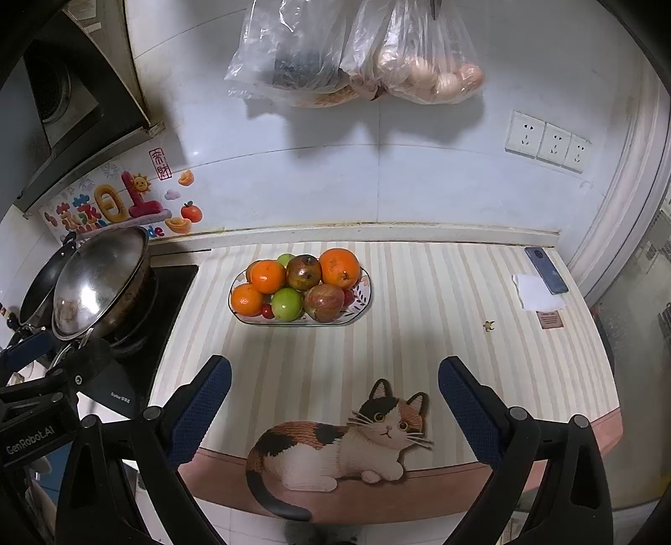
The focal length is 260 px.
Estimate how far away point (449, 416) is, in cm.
33.6
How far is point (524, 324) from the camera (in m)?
0.421
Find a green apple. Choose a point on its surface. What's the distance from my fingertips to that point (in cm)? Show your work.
Where the fingertips would meet: pixel (336, 355), depth ≈ 12.9 cm
Green apple: pixel (287, 301), depth ≈ 43.6 cm
Ahead = object depth − fingertip depth = 43.6 − 12.9 = 30.7 cm
Right of the fingertips ≈ -8.0 cm
Down from the fingertips ≈ -0.7 cm
Total distance = √(ahead² + right² + down²) = √(30.7² + (-8.0)² + (-0.7)²) = 31.7 cm
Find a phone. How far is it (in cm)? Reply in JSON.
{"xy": [539, 258], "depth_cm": 52.1}
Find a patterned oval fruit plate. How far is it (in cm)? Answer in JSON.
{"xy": [362, 292], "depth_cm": 48.3}
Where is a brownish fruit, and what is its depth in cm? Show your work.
Pixel: (304, 271)
Edges: (303, 254), (303, 290)
Apparent span = 290 − 254 = 36 px
Physical span ≈ 6.2 cm
Distance from the camera = focal length × physical span ÷ apparent span = 260 × 6.2 ÷ 36 = 44.8 cm
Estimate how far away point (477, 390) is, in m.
0.081
